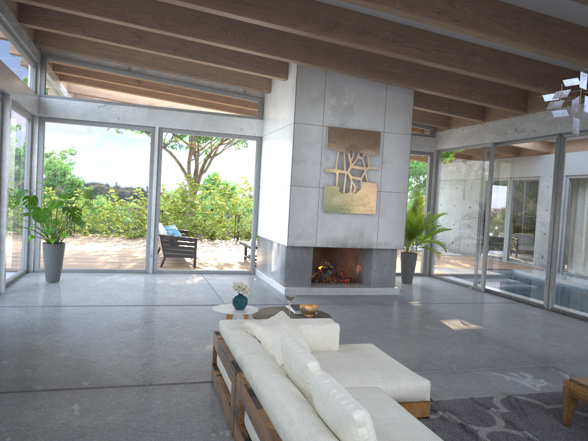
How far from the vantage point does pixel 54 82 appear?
8.79m

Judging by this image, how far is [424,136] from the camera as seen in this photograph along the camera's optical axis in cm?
1090

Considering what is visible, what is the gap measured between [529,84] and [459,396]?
474 cm

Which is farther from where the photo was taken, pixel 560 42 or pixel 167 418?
pixel 560 42

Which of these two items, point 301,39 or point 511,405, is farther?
point 301,39

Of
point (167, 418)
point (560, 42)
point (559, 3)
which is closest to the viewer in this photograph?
point (167, 418)

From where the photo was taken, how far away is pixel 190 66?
8.89 metres

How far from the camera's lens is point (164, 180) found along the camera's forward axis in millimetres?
9422

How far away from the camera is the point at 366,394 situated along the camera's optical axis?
124 inches

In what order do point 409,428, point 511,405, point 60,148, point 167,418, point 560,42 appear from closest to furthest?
point 409,428 → point 167,418 → point 511,405 → point 560,42 → point 60,148

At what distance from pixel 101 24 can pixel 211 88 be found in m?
2.49

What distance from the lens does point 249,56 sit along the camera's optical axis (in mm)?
8078

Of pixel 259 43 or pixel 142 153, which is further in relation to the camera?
pixel 142 153

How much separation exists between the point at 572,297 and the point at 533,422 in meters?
4.64

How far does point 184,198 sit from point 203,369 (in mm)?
5595

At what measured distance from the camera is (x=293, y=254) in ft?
26.6

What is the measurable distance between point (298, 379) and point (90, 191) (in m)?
7.12

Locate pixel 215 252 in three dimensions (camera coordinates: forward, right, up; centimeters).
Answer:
(977, -150, -61)

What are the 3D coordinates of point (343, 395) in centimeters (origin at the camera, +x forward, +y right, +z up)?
(221, 22, -76)

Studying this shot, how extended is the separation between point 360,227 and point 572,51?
3852 millimetres

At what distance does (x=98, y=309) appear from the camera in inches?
250

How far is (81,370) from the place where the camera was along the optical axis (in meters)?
4.18

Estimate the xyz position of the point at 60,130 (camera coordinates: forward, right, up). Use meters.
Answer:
(8.86, -4.07, 1.56)
